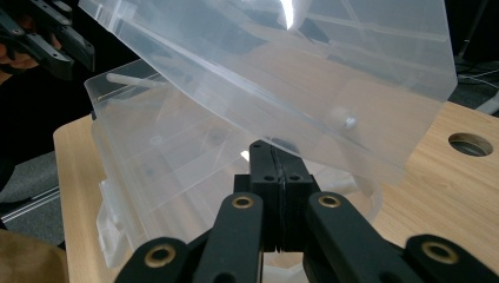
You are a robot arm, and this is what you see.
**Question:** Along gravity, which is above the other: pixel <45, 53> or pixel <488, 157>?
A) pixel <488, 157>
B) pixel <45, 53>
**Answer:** B

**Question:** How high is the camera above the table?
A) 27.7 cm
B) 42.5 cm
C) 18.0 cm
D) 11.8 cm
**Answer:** A

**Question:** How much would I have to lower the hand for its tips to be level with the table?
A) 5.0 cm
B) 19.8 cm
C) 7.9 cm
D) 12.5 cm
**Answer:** B

